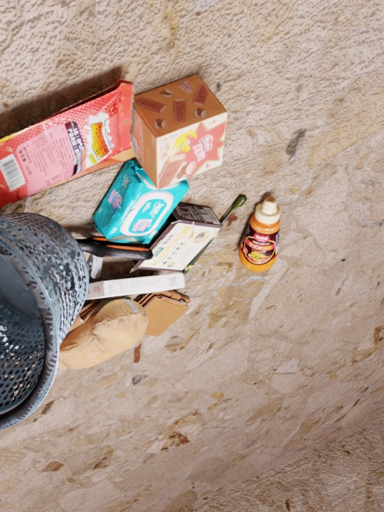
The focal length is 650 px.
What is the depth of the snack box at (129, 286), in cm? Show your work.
Edges: (87, 291), (185, 280)
Real size ≈ 16.0 cm
Size in pixels = √((185 − 87)² + (291 − 280)²) = 99 px
Distance from the camera = focal length × real size ÷ size in pixels = 650 × 16.0 ÷ 99 = 105.1 cm
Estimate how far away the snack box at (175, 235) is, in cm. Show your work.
Edges: (131, 270), (222, 224)
Real size ≈ 15.7 cm
Size in pixels = √((222 − 131)² + (270 − 224)²) = 102 px
Distance from the camera = focal length × real size ÷ size in pixels = 650 × 15.7 ÷ 102 = 100.0 cm
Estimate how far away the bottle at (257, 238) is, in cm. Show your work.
Edges: (268, 195), (260, 272)
Real size ≈ 13.1 cm
Size in pixels = √((268 − 260)² + (272 − 195)²) = 77 px
Distance from the camera = focal length × real size ÷ size in pixels = 650 × 13.1 ÷ 77 = 110.6 cm
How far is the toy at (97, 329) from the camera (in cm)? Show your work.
Edges: (58, 359), (148, 318)
Real size ≈ 16.6 cm
Size in pixels = √((148 − 58)² + (359 − 318)²) = 99 px
Distance from the camera = focal length × real size ÷ size in pixels = 650 × 16.6 ÷ 99 = 109.0 cm
